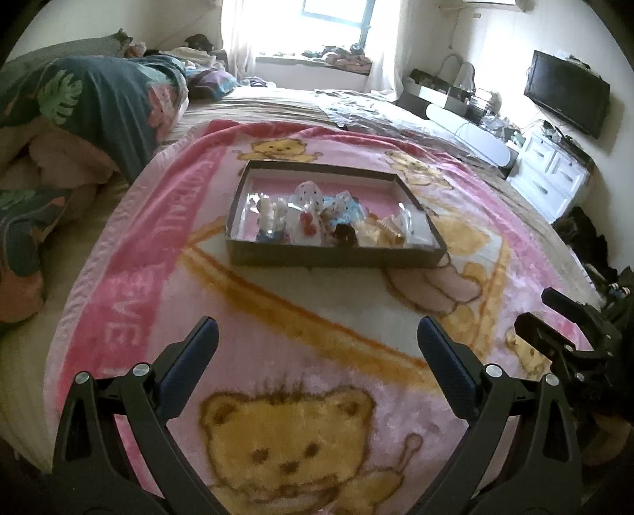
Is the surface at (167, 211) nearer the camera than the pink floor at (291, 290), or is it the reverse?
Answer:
Looks like the pink floor at (291, 290).
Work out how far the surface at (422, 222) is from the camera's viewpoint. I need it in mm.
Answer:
Maybe 329 mm.
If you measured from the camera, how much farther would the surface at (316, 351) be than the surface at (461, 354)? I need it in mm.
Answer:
The gap is 146 mm.
